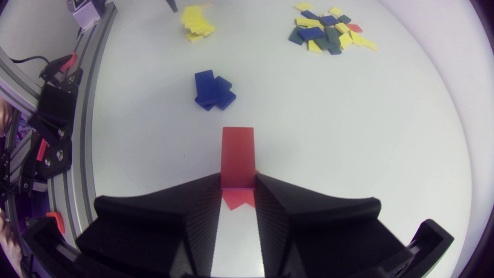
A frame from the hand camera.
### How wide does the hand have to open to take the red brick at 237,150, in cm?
Best guess: 2.4 cm.

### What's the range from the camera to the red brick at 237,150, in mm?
Around 133 mm.

